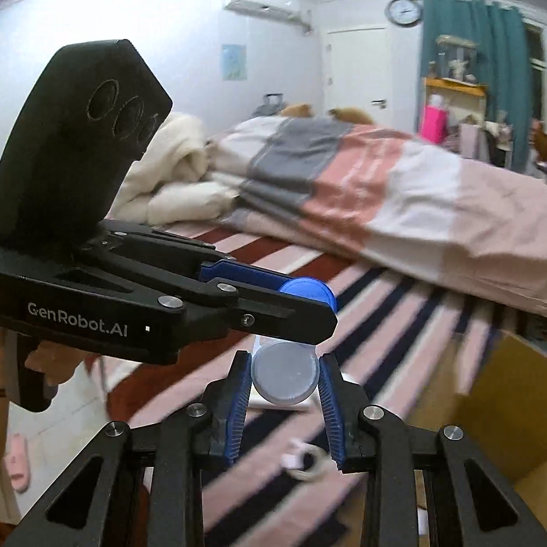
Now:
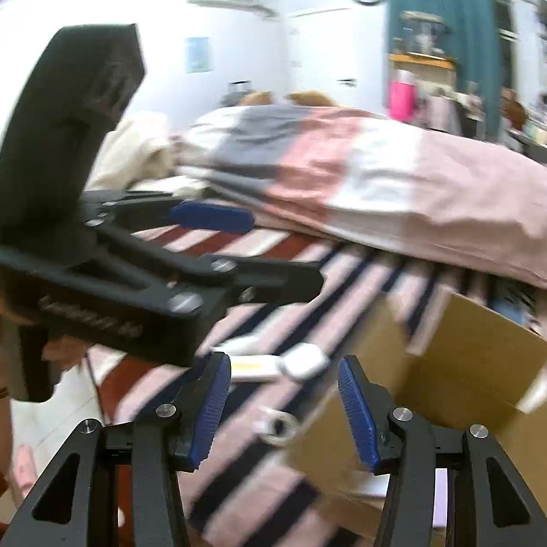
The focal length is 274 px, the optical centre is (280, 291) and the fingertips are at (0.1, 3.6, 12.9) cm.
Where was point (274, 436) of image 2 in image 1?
[302, 470]
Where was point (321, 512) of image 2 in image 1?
out of view
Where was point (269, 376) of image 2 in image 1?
[301, 406]
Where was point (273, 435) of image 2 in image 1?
[301, 469]
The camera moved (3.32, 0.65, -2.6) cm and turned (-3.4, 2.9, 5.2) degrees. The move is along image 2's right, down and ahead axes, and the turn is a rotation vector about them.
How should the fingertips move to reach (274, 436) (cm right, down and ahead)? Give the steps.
Same point in image 1: (302, 470)
Lens distortion: too large to triangulate
Estimated depth ~ 28.6 cm
Right of the camera ~ -0.7 cm
Down from the camera ~ 16.8 cm
Offset = (right, down, depth) - fingertips = (-0.7, 16.8, 28.6) - (0.1, 3.6, 12.9) = (-0.8, 13.2, 15.7) cm
Would closing now pinch that exact spot? no
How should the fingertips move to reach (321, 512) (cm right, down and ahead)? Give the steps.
Same point in image 1: out of view, so can't triangulate
Estimated depth ~ 21.2 cm
Right of the camera ~ 4.3 cm
Down from the camera ~ 22.9 cm
Offset = (right, down, depth) - fingertips = (4.3, 22.9, 21.2) - (0.1, 3.6, 12.9) = (4.2, 19.3, 8.3) cm
Would closing now pinch that exact spot? no
